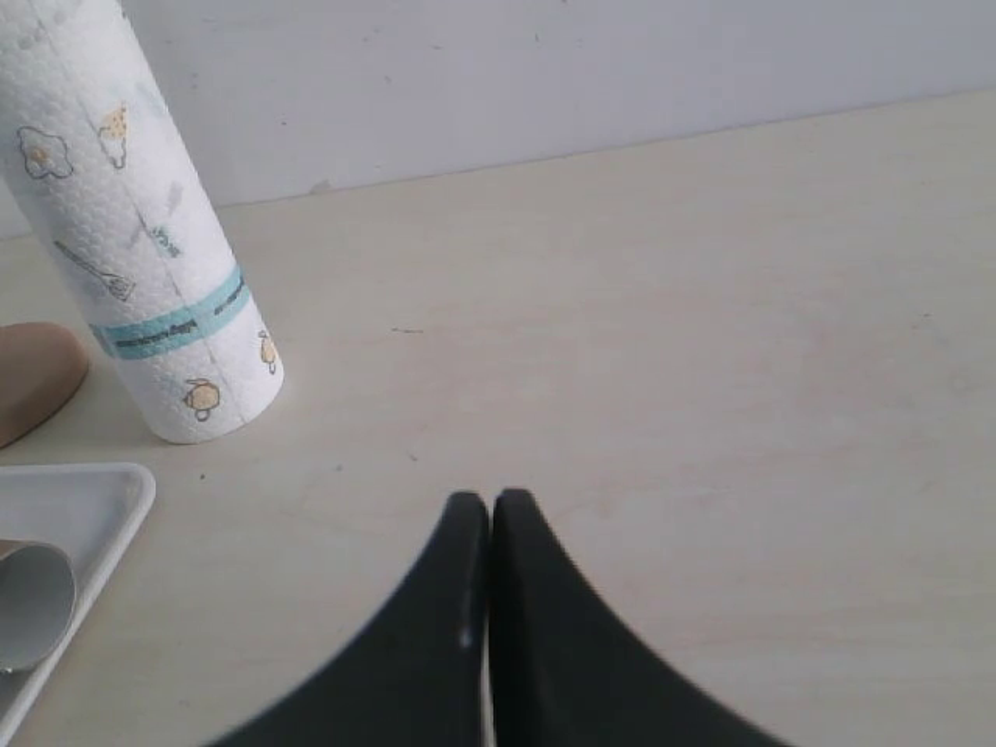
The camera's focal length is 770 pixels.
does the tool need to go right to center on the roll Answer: no
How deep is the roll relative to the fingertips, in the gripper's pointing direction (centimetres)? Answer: 26.3 cm more.
